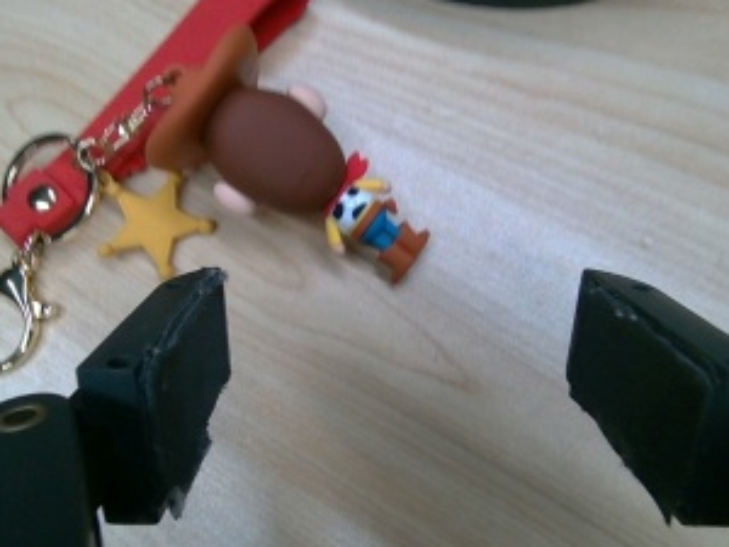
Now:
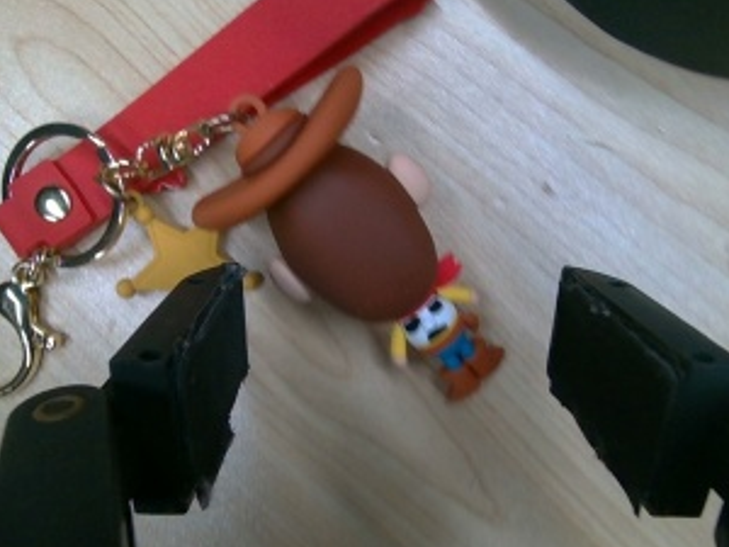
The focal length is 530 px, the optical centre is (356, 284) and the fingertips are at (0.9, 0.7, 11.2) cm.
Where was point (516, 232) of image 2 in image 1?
[414, 145]
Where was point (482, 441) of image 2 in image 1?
[434, 315]
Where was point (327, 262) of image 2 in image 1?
[252, 158]
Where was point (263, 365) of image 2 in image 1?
[230, 294]
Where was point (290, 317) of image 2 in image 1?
[245, 249]
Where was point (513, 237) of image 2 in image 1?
[414, 149]
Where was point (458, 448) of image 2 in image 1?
[414, 327]
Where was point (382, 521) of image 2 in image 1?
[364, 410]
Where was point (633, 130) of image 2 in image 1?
[483, 57]
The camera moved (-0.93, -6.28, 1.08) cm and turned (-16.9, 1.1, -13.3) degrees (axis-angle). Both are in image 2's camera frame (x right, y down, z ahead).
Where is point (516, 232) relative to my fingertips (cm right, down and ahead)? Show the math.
In image 1: (414, 145)
Lens distortion: small
With the camera's turn undone = (414, 145) rotated by (16.9, -1.1, 13.3) degrees = (465, -20)
Shift in y = -20 - 232 = -252 px
Pixels from centre = -20 - 284 = -304 px
Depth = (focal length × move down - pixels from centre × move ahead) / shift = (530 × (-6.28) - (-304) × 1.08) / (-252) = (-3328.4 - (-328.32)) / (-252) = -3000.08 / (-252) = 11.9 cm
Right of the camera = (x - centre x) × depth / focal length = (516 - 356) × 11.9 / 530 = 3.6 cm
Down from the camera = (y - centre y) × depth / focal length = (232 - 284) × 11.9 / 530 = -1.2 cm
Offset = (right, down, depth) - fingertips = (3.6, -1.2, 11.9) - (0.9, 0.7, 11.2) = (2.7, -1.9, 0.7) cm
Is that point where the fingertips would close? maybe
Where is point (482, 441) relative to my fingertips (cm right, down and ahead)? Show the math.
In image 1: (434, 315)
Lens distortion: small
With the camera's turn undone = (434, 315) rotated by (16.9, -1.1, 13.3) degrees = (434, 174)
Shift in y = 174 - 441 = -267 px
Pixels from centre = 174 - 284 = -110 px
Depth = (focal length × move down - pixels from centre × move ahead) / shift = (530 × (-6.28) - (-110) × 1.08) / (-267) = (-3328.4 - (-118.8)) / (-267) = -3209.6 / (-267) = 12.0 cm
Right of the camera = (x - centre x) × depth / focal length = (482 - 356) × 12.0 / 530 = 2.9 cm
Down from the camera = (y - centre y) × depth / focal length = (441 - 284) × 12.0 / 530 = 3.6 cm
Offset = (right, down, depth) - fingertips = (2.9, 3.6, 12.0) - (0.9, 0.7, 11.2) = (2.0, 2.9, 0.8) cm
Is that point where the fingertips would close? no
